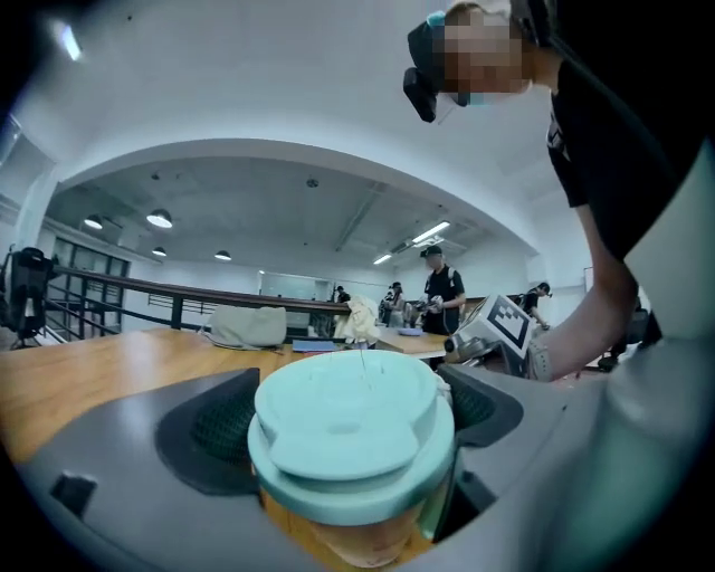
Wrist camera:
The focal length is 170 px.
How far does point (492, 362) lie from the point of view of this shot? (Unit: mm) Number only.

143

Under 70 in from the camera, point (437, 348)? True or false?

True.

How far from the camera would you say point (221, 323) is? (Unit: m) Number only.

0.610

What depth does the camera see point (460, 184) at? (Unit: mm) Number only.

1539

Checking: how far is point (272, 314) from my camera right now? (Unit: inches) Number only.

28.1

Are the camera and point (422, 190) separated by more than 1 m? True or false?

True.

